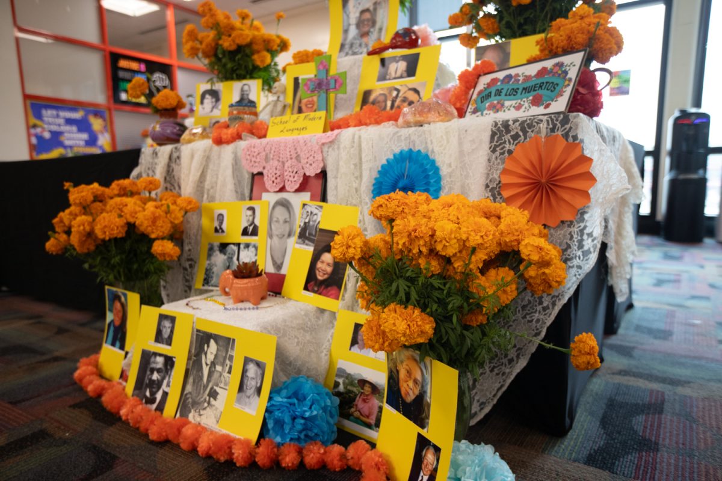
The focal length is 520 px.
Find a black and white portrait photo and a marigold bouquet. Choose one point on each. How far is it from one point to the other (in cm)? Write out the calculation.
Black and white portrait photo: pixel (207, 379), depth: about 114.8 cm
Marigold bouquet: pixel (450, 276), depth: about 79.8 cm
Gap across the image: about 53.7 cm
Depth gap = 114.8 - 79.8 = 35.0 cm
Distance = sqrt(gap across the image^2 + depth gap^2) = sqrt(53.7^2 + 35.0^2) = 64.1 cm
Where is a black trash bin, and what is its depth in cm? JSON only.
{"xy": [686, 175], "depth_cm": 345.7}
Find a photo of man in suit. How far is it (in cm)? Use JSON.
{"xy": [201, 379], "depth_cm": 115.7}
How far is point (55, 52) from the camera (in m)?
3.42
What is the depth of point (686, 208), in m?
3.50
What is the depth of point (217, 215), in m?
1.49
